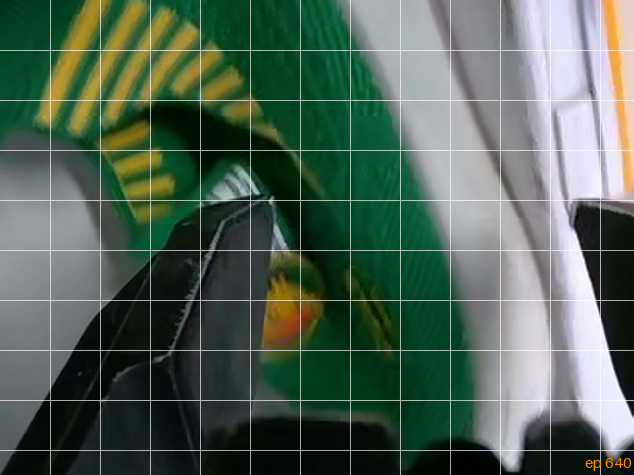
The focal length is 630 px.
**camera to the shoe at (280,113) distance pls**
approximately 10.3 centimeters

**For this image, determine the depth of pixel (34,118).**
approximately 9.6 centimeters

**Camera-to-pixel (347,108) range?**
approximately 10.0 centimeters

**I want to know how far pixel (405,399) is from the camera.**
approximately 11.8 centimeters

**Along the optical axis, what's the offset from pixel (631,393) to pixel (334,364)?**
approximately 3.9 centimeters

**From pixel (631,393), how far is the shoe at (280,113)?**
approximately 6.8 centimeters

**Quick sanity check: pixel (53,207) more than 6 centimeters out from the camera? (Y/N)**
Y

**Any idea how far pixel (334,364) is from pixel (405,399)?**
approximately 1.6 centimeters

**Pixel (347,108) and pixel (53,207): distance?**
approximately 5.6 centimeters

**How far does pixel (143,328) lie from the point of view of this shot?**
approximately 6.9 centimeters

